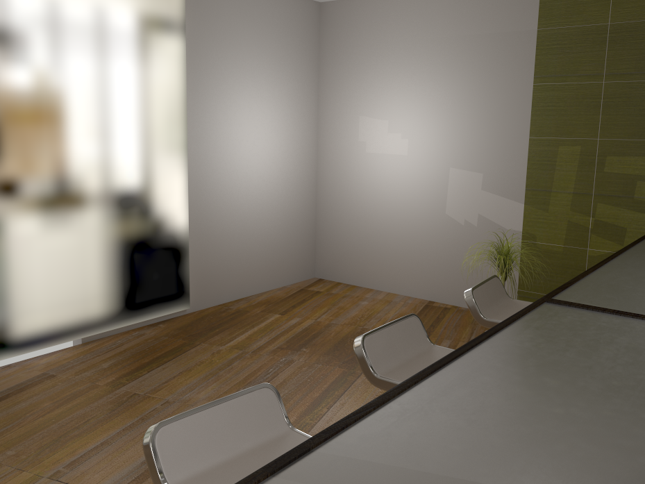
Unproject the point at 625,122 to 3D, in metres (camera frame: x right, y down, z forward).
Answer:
(2.20, -0.87, 4.49)

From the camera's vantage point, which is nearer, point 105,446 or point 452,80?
point 105,446

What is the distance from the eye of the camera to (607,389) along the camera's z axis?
975 mm

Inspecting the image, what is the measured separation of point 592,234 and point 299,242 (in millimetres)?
2717

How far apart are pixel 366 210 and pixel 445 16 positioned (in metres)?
1.87

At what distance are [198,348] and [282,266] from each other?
72.0 inches

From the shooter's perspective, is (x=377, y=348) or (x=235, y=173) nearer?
(x=377, y=348)

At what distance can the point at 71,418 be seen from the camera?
3248mm

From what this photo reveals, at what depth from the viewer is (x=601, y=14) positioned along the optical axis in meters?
4.49

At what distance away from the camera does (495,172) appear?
513 centimetres

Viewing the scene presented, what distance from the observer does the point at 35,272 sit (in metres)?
4.00

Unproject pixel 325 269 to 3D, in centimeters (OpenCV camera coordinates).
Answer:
(4, 28, 636)

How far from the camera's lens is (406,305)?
5.50m

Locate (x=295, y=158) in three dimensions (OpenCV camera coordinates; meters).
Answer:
(-0.26, -0.81, 5.97)

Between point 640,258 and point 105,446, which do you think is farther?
point 105,446

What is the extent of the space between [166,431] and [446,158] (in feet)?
14.4

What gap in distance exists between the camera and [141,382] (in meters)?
3.72

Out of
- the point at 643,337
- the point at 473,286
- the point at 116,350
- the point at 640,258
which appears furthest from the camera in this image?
the point at 116,350

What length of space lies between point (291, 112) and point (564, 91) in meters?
2.43

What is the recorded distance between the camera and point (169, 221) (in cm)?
481

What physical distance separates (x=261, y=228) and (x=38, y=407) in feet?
8.98

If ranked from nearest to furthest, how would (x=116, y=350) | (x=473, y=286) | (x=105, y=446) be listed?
(x=473, y=286), (x=105, y=446), (x=116, y=350)

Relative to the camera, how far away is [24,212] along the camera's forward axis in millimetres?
3889
